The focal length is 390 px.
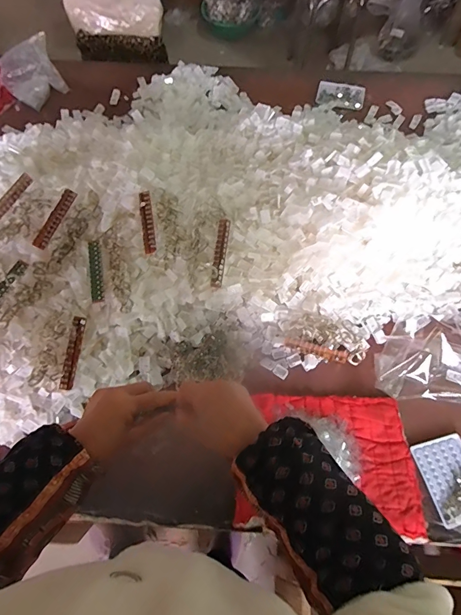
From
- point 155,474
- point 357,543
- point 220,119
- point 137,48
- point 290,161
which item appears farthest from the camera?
point 137,48

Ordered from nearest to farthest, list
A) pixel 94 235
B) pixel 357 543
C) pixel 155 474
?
pixel 357 543
pixel 155 474
pixel 94 235

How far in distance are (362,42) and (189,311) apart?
2.223 metres

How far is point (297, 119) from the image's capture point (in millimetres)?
925

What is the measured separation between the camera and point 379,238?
2.327ft

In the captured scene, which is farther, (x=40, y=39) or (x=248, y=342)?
(x=40, y=39)

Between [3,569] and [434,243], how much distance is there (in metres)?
0.826

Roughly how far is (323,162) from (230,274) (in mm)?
294

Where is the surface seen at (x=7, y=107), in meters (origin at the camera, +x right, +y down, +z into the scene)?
(-0.624, -0.559, 1.080)

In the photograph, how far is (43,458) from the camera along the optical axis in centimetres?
40.7

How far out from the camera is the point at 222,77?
1.122m

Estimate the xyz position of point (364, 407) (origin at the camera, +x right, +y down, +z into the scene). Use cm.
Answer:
(24.4, 18.1, 70.2)

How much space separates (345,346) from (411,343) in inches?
5.17

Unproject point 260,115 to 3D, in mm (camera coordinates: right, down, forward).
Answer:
(70, -444, 895)

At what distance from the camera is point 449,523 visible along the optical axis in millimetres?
621

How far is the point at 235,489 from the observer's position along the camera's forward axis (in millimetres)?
646

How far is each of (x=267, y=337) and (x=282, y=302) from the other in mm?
75

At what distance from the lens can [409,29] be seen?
2.249 m

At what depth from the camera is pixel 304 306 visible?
2.446 ft

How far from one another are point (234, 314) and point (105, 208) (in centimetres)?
31.8

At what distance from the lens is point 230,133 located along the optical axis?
0.898 meters

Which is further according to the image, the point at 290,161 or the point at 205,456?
the point at 290,161

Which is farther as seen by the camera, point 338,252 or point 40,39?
point 40,39
